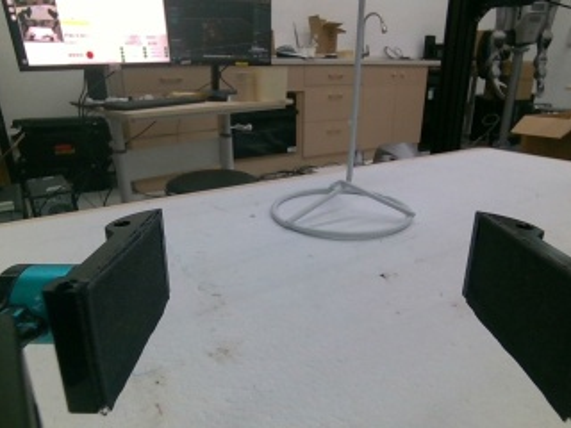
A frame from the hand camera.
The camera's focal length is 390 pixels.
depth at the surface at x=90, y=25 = 1.44 metres
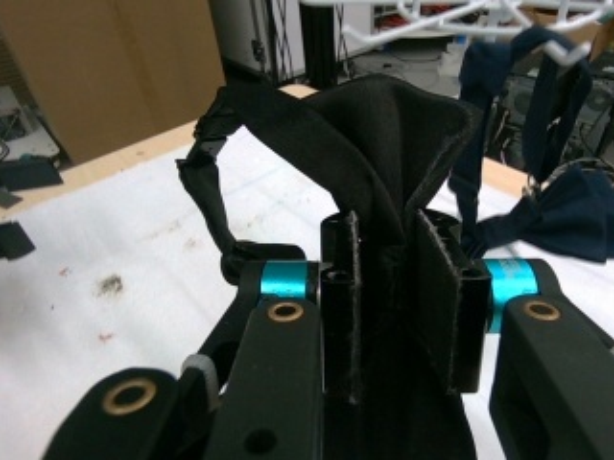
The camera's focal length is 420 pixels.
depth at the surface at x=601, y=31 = 1.88 metres
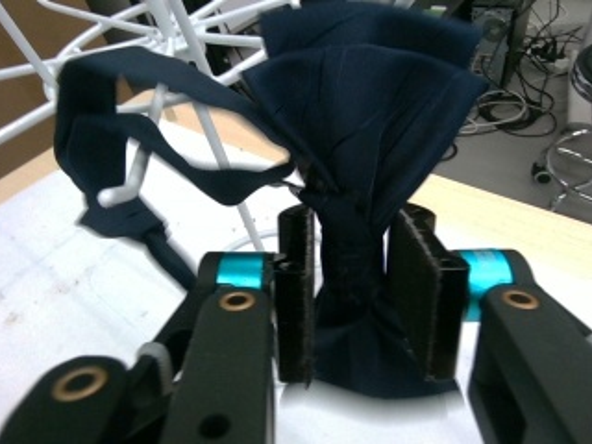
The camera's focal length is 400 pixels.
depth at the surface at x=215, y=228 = 0.37 metres
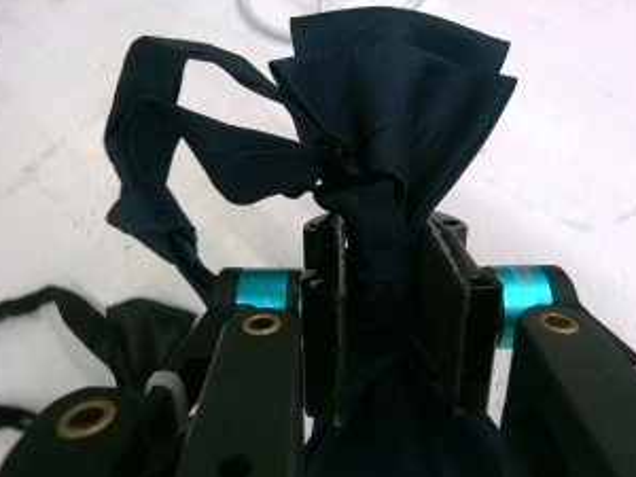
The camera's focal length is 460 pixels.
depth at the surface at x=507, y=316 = 0.08 metres
